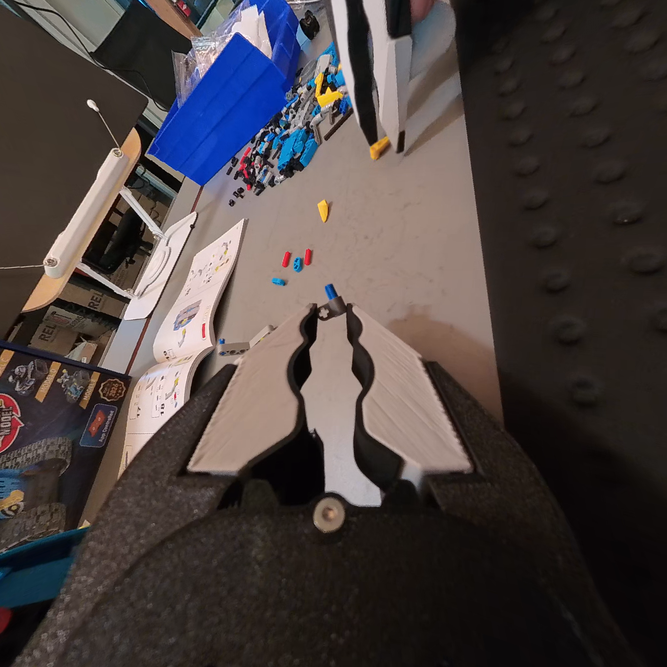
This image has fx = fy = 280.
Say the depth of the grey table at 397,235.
Its depth is about 20 centimetres.
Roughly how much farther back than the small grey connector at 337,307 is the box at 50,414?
20 centimetres farther.
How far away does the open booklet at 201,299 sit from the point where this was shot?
Roughly 34 centimetres.
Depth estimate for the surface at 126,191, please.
Roughly 46 centimetres from the viewpoint.
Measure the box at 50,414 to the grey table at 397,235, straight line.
It comes to 44 centimetres.
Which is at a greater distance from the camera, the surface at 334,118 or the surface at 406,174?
The surface at 334,118 is deeper.
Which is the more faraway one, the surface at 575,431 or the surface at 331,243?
That's the surface at 331,243.
